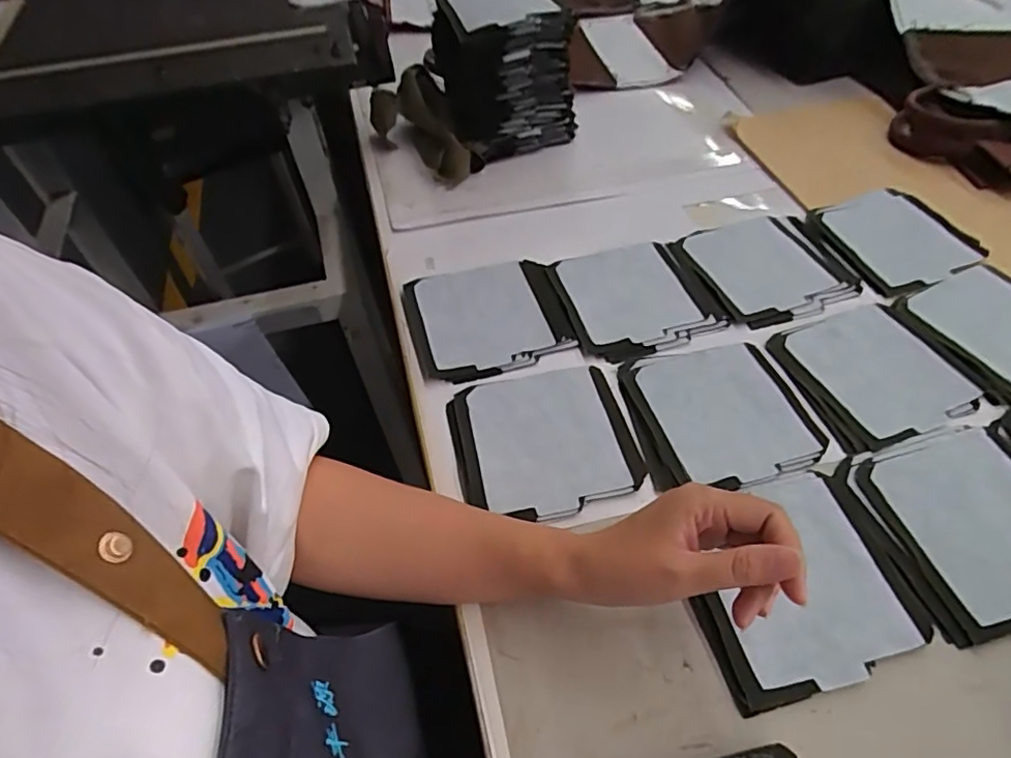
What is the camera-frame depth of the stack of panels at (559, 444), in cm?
46.1
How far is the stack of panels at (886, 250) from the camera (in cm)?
61.1
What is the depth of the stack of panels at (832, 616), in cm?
38.7
